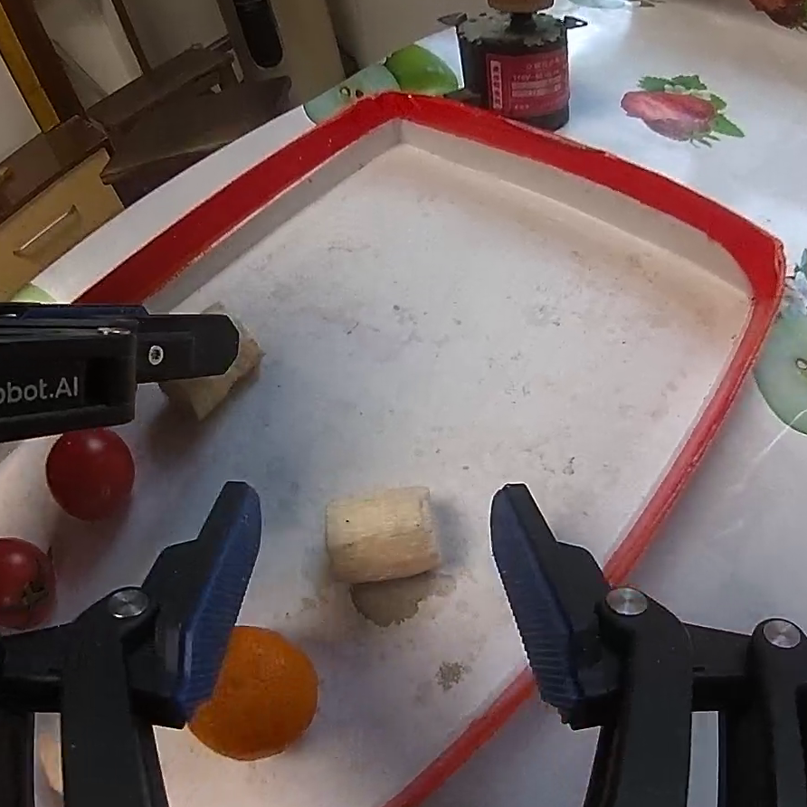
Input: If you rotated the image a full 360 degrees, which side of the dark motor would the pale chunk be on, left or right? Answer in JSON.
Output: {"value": "left"}
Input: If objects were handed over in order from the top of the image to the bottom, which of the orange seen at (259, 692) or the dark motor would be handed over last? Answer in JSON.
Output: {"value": "the orange"}
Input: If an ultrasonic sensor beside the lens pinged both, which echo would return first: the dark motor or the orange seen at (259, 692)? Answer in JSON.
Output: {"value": "the orange"}
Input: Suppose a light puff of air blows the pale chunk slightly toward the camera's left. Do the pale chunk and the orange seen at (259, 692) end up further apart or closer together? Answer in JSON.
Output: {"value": "closer together"}
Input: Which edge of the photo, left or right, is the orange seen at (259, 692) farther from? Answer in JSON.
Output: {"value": "right"}
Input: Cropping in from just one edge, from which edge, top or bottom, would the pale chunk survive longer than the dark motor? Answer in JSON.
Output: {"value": "top"}
